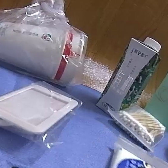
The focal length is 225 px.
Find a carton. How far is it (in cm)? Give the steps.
Pixel: (128, 75)
Edge pixels: (115, 68), (146, 85)
Size in pixels = sqrt((146 - 115)**2 + (85 - 68)**2) = 35 px
True size ~ 5.2 cm
Depth = focal length * true size / size in pixels = 225 * 5.2 / 35 = 33.4 cm
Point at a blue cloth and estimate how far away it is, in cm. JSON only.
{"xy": [21, 152], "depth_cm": 19.3}
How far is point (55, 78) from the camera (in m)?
0.331
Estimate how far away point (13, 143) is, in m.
0.198
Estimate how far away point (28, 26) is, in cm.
30.4
